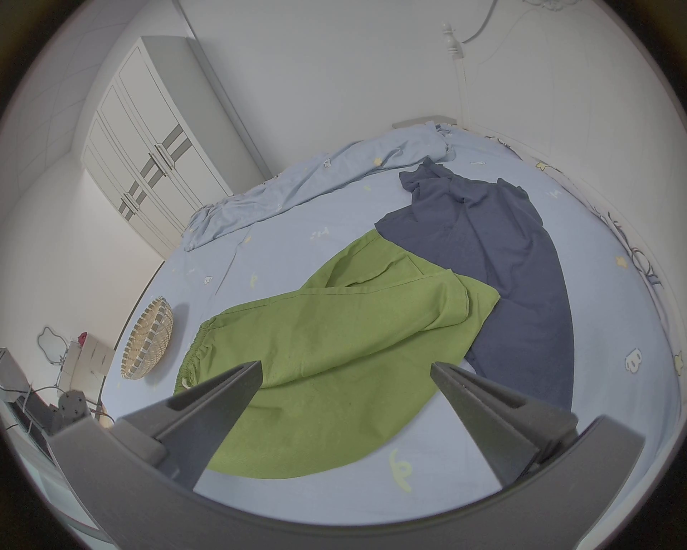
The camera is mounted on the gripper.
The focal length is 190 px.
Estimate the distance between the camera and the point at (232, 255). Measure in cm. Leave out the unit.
56.4

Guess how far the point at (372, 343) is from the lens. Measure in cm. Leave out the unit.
20.3

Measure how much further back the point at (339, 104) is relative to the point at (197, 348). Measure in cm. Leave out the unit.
75.6

